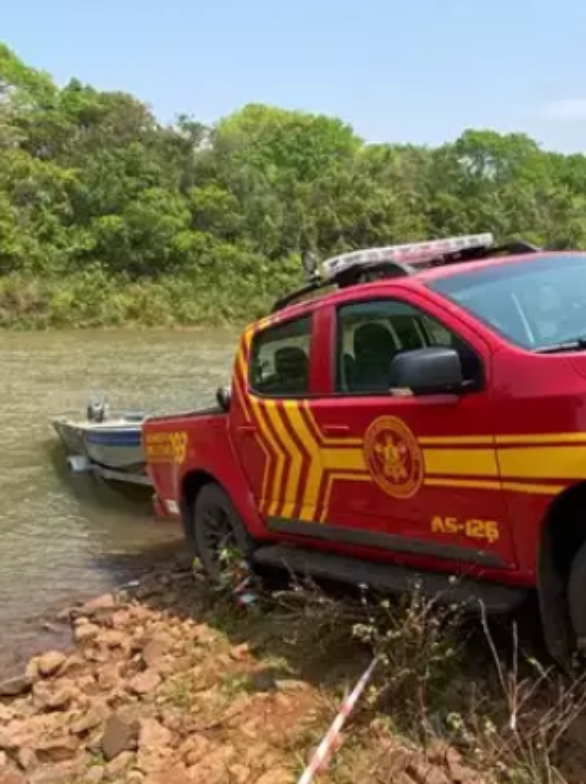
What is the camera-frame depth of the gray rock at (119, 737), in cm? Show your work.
Edges: (114, 714), (113, 758)
Actual size across the view ≈ 18.2 cm
Apparent size = √((114 − 113)² + (758 − 714)²) = 44 px
Focal length ≈ 920 px
Distance = focal length × actual size / apparent size = 920 × 18.2 / 44 = 380.5 cm
